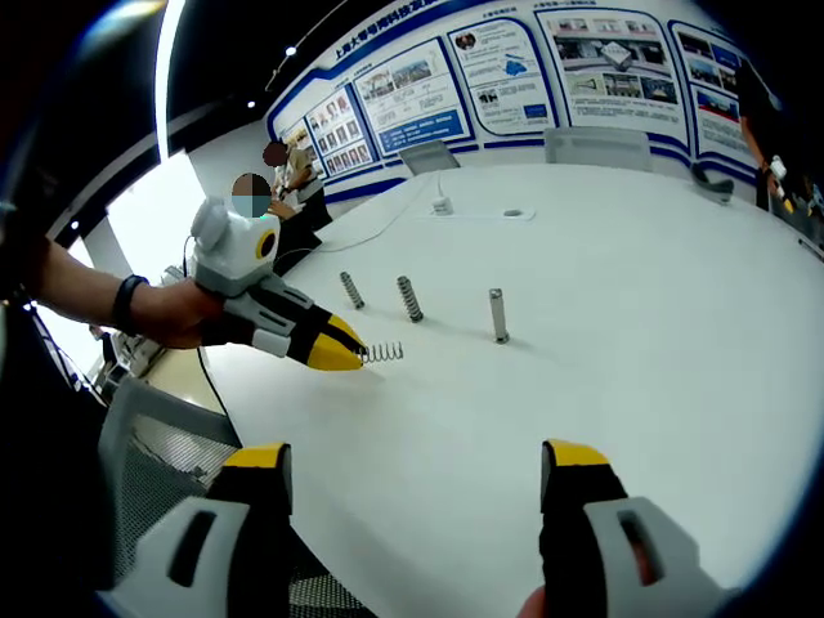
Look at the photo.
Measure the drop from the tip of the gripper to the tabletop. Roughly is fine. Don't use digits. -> eight centimetres
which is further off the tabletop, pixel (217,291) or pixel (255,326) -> pixel (217,291)
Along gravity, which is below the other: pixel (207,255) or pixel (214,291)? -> pixel (214,291)
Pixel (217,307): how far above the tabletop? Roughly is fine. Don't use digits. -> fourteen centimetres
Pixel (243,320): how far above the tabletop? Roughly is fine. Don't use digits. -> thirteen centimetres
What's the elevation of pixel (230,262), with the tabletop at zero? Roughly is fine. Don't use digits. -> seventeen centimetres
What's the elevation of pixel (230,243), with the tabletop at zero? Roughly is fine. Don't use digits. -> eighteen centimetres
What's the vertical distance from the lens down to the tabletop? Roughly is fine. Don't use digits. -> twenty centimetres
